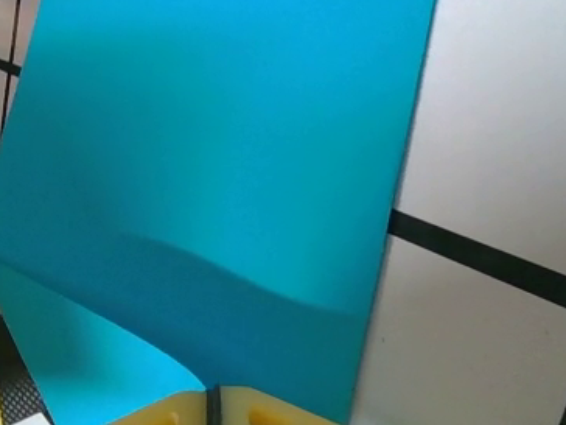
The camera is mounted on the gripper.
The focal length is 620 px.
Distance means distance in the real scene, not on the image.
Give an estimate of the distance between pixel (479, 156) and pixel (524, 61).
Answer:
1.4 cm
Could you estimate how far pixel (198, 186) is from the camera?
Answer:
12.3 cm
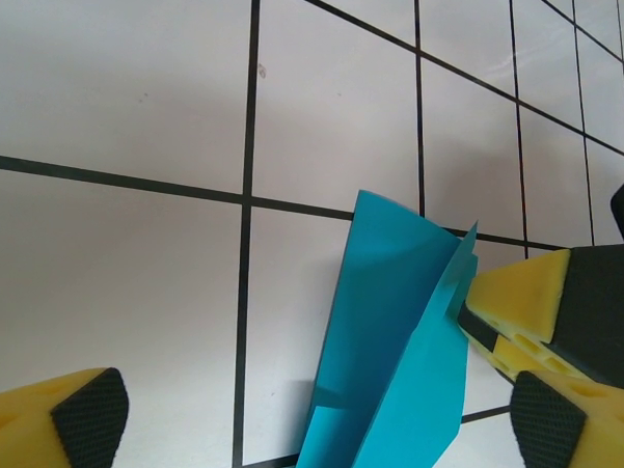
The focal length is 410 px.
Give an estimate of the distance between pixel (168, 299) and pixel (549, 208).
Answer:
27.1 cm
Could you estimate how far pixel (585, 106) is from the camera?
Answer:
34.7 cm
